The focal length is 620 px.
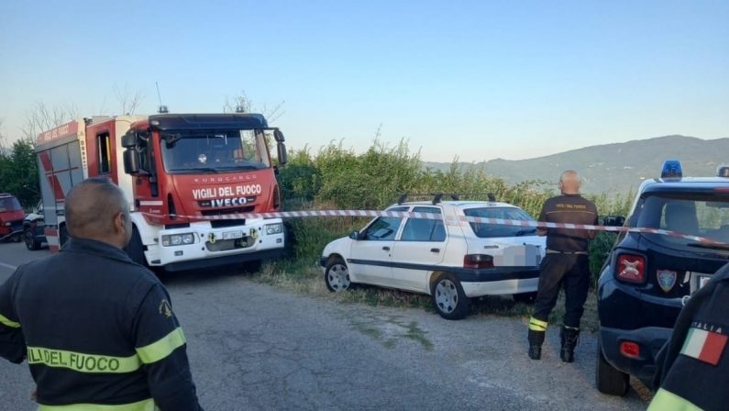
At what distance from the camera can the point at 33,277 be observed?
2301 millimetres

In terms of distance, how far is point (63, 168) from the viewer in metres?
13.5

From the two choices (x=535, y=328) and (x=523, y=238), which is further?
(x=523, y=238)

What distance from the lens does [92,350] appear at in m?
2.21

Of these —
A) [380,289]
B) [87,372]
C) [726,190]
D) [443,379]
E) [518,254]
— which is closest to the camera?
[87,372]

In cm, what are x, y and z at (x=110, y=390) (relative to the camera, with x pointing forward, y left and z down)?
(221, 91, 66)

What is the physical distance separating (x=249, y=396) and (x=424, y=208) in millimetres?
4207

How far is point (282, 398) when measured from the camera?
5.23 meters

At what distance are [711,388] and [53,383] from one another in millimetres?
2120

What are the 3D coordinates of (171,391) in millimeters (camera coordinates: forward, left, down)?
(2197, 684, 660)

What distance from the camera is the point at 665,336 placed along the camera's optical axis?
4242 millimetres

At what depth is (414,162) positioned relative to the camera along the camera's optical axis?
54.6ft

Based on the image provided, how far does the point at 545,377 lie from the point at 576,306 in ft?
2.56

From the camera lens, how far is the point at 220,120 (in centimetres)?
1116

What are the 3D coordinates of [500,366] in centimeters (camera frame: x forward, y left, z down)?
(605, -133, 158)

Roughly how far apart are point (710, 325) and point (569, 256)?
4896mm

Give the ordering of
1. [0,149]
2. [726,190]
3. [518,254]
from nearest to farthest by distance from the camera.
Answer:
[726,190]
[518,254]
[0,149]

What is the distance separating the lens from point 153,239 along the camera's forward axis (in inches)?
419

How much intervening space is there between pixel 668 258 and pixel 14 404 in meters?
5.43

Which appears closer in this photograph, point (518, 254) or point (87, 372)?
point (87, 372)

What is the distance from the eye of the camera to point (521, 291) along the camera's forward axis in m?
7.80

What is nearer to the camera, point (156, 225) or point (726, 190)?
point (726, 190)

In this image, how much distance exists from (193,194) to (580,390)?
7.35 meters
